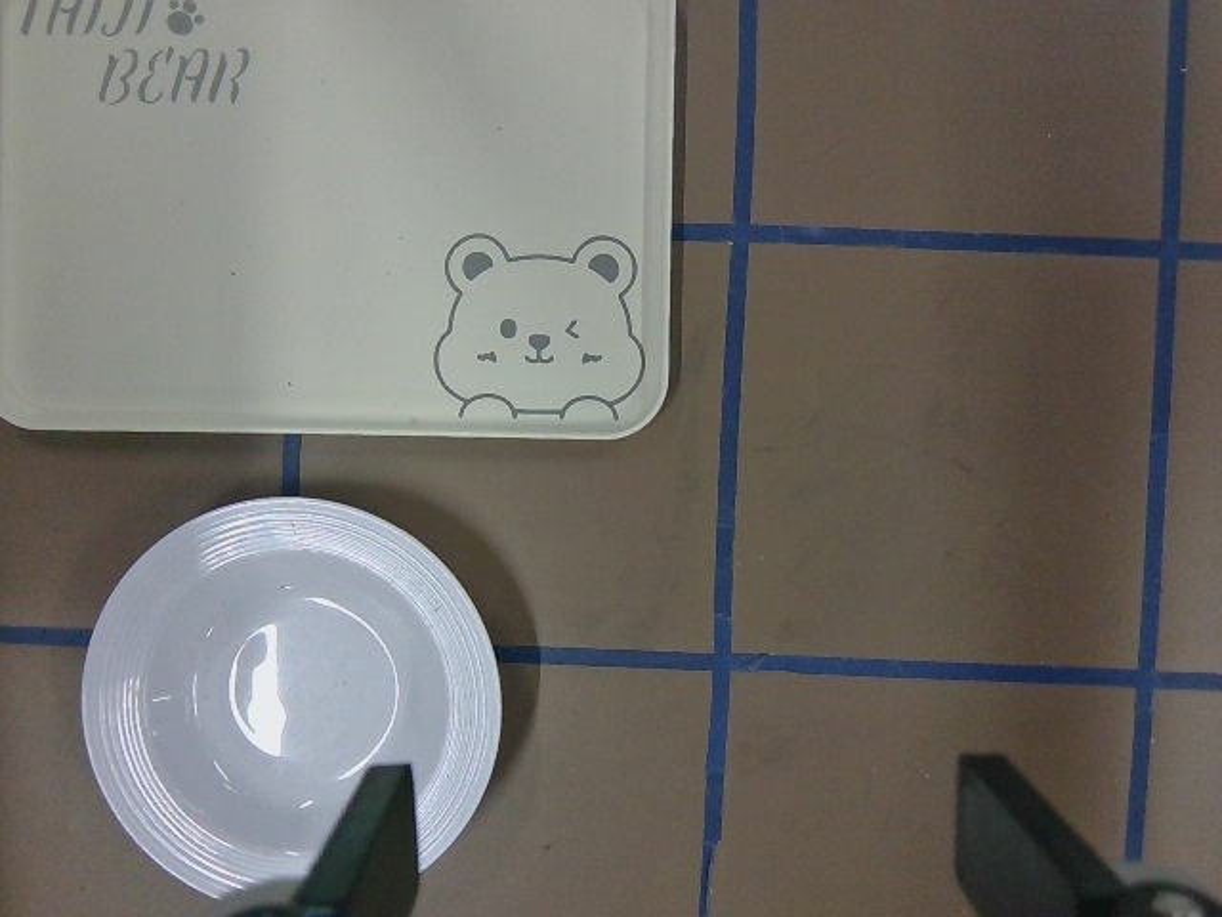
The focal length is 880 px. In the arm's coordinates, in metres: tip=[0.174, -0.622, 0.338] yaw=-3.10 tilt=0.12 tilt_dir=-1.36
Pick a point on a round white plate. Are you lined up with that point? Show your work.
Round white plate: pixel (289, 696)
Going straight down, the gripper lands at: (651, 575)
Offset right in the image ≈ -0.204 m
Offset up in the image ≈ -0.065 m
Image right, in the arm's axes = (cos(yaw), sin(yaw)) = (cos(-3.10), sin(-3.10)) = (-0.999, -0.042)
Image up, in the arm's axes = (-sin(yaw), cos(yaw)) = (0.042, -0.999)
Move = offset right × image right + offset up × image up = -0.204 × (-0.999, -0.042) + (-0.065) × (0.042, -0.999) = (0.201, 0.074) m
New position = tip + move = (0.174, -0.622) + (0.201, 0.074) = (0.375, -0.548) m
Distance to move = √(0.201² + 0.074²) = 0.214 m
Lined up (within 0.02 m)? 0.214 ≥ 0.02, so no
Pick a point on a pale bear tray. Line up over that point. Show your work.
Pale bear tray: pixel (325, 213)
Going straight down, the gripper lands at: (651, 575)
Offset right in the image ≈ -0.178 m
Offset up in the image ≈ 0.204 m
Image right, in the arm's axes = (cos(yaw), sin(yaw)) = (cos(-3.10), sin(-3.10)) = (-0.999, -0.042)
Image up, in the arm's axes = (-sin(yaw), cos(yaw)) = (0.042, -0.999)
Move = offset right × image right + offset up × image up = -0.178 × (-0.999, -0.042) + 0.204 × (0.042, -0.999) = (0.186, -0.196) m
New position = tip + move = (0.174, -0.622) + (0.186, -0.196) = (0.360, -0.818) m
Distance to move = √(0.186² + (-0.196)²) = 0.270 m
Lined up before moving (within 0.02 m)? 0.270 ≥ 0.02, so no
